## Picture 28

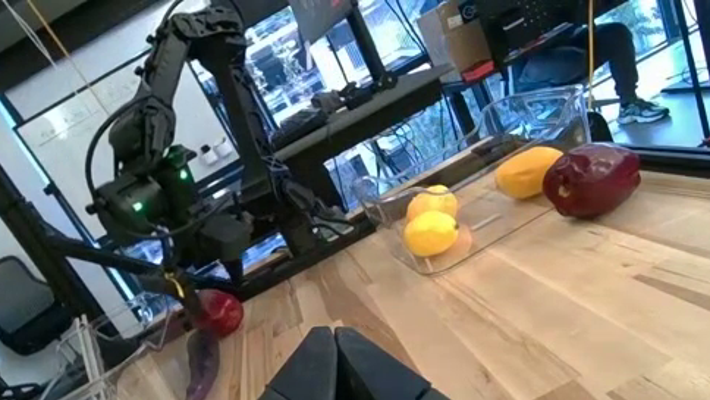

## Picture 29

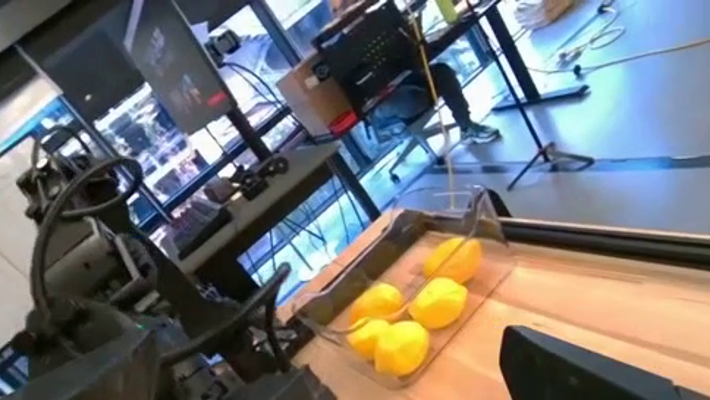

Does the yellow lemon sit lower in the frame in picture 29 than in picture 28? Yes.
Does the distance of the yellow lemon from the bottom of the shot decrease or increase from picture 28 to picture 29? Decrease.
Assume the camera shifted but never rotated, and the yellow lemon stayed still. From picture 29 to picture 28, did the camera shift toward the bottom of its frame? Yes.
